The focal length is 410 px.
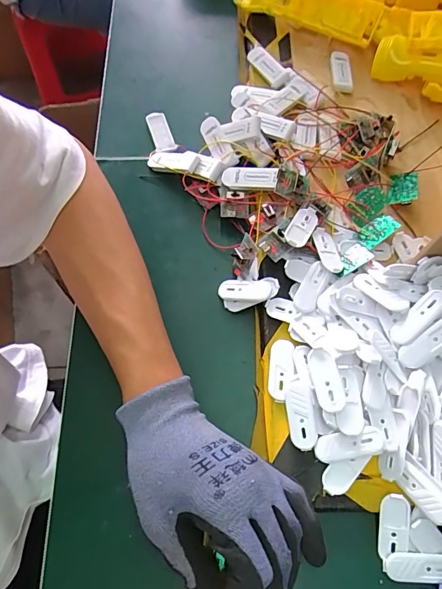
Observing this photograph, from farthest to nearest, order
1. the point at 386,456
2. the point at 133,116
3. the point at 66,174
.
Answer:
1. the point at 133,116
2. the point at 66,174
3. the point at 386,456

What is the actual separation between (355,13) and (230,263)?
0.968 feet

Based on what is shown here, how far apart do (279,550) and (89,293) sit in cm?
21.7

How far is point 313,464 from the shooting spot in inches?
11.42

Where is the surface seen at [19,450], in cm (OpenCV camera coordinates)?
(-19.3, 15.0, 39.0)

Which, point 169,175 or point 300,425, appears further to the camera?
point 169,175

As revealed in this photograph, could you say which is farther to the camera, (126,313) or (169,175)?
(169,175)

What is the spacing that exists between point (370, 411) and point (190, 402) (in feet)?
0.421

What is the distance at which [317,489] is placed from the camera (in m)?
0.284

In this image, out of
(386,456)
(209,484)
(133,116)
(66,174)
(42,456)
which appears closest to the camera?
(209,484)

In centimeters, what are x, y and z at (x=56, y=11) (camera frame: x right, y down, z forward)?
(-34.9, -59.7, 94.1)

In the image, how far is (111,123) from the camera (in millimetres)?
463

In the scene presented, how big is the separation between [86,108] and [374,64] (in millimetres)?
463

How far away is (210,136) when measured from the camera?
16.08 inches

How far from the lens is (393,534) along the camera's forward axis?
274 mm

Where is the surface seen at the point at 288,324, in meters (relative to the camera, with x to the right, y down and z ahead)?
(0.055, 0.025, 0.336)

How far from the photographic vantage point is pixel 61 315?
1.182m

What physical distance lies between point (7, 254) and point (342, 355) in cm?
26.8

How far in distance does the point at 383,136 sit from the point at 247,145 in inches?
5.02

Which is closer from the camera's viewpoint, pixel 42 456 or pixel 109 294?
pixel 109 294

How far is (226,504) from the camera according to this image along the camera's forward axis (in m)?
0.228

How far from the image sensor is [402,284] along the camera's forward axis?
0.323 metres

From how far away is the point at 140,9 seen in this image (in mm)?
537
